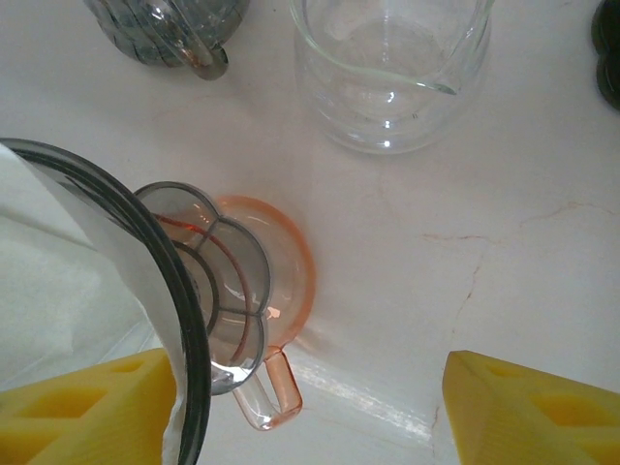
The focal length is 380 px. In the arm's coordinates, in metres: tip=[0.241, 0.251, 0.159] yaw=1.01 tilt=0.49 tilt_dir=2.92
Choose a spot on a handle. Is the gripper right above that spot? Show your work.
Handle: at (207, 62)
Where the gripper would land: (353, 285)
Offset right in the picture ≈ -0.071 m
Offset up in the picture ≈ 0.120 m
Picture right, in the arm's axes = (cos(yaw), sin(yaw)) = (cos(1.01), sin(1.01)) = (0.532, 0.847)
Picture up, in the arm's axes = (-sin(yaw), cos(yaw)) = (-0.847, 0.532)
Move = offset right × picture right + offset up × picture up = -0.071 × (0.532, 0.847) + 0.120 × (-0.847, 0.532) = (-0.139, 0.004) m
New position = tip + move = (0.241, 0.251) + (-0.139, 0.004) = (0.102, 0.255) m
Distance to move = √((-0.139)² + 0.004²) = 0.139 m
Lined up (within 0.02 m)? 0.139 ≥ 0.02, so no
